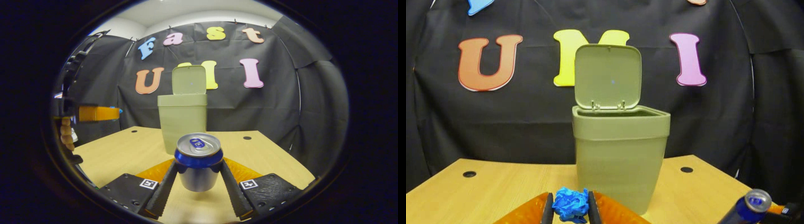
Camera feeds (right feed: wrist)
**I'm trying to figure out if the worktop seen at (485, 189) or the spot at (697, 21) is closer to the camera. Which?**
The worktop seen at (485, 189).

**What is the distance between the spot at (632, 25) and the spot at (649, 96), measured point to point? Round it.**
41 cm.

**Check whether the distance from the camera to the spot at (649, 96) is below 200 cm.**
Yep.

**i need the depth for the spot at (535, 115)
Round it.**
73 cm.

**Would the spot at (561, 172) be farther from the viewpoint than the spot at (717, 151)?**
Nope.

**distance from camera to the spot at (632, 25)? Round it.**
80 cm.

